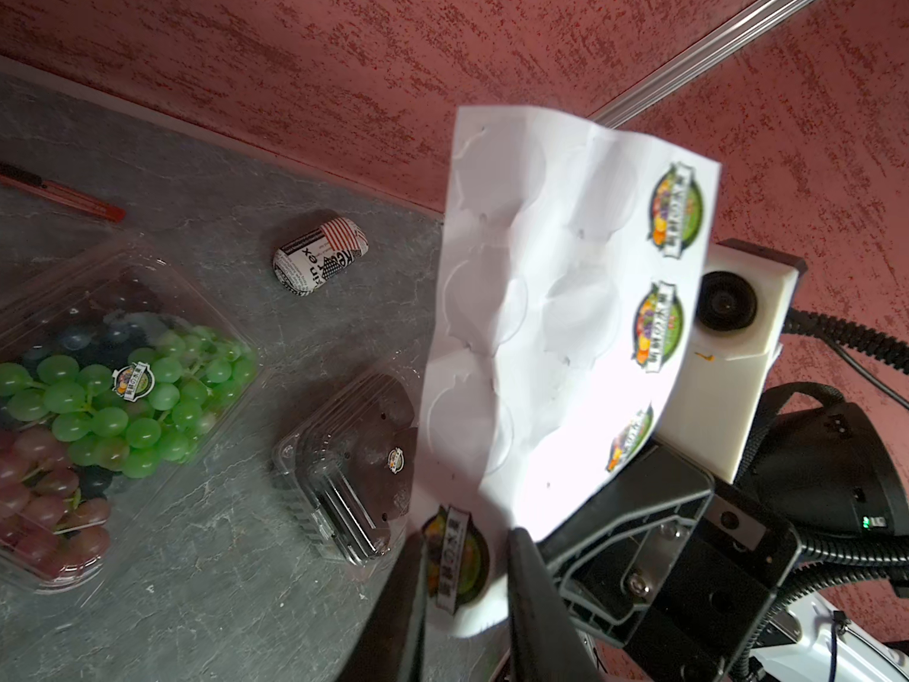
Input: If the image is split into two equal columns numbered 0 and 1 from the left, which holds the small label located at (134, 381), column 1 or column 0?
Output: Column 0
Input: Which edge of the red-and-black pen located at (43, 189), right or left as the camera sees it, should a person grab to hold it at the end nearest the gripper?
Output: Right
Input: Suppose the picture is shown in a mirror. Does the red-and-black pen located at (43, 189) then appear on the left?
Output: No
